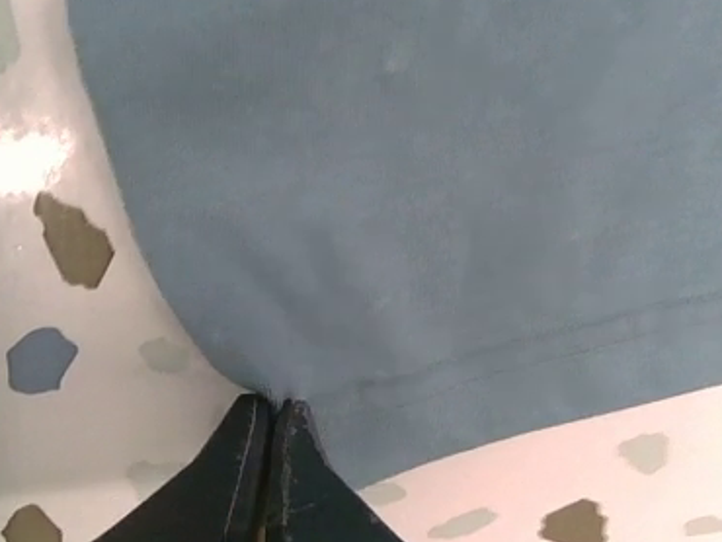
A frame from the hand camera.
Q1. Guess how far the spot at x=711, y=28 is from the lens. Use cm. Digits only.
A1. 14.6

Q2. Guess how far the spot at x=666, y=174 is from the lens. Use cm. Digits only.
A2. 15.6

Q3. Depth-wise, which is further back, the spot at x=551, y=363 or the spot at x=36, y=254?
A3. spot at x=551, y=363

Q4. Which sits further from the lens, the spot at x=369, y=408 or the spot at x=2, y=168?
A4. spot at x=369, y=408

Q5. What is the depth value of the spot at x=213, y=297 (cm)? Digits only.
A5. 14.6

Q6. What is the distance between the spot at x=213, y=297 and the spot at x=36, y=254, measured point to point (cm)? Digits only.
A6. 3.3

Q7. How far is the spot at x=711, y=28 located from the spot at x=369, y=408 (cm)? Digits only.
A7. 10.0

Q8. From the spot at x=2, y=168, how far is the spot at x=551, y=363 (cm)? Digits only.
A8. 11.8

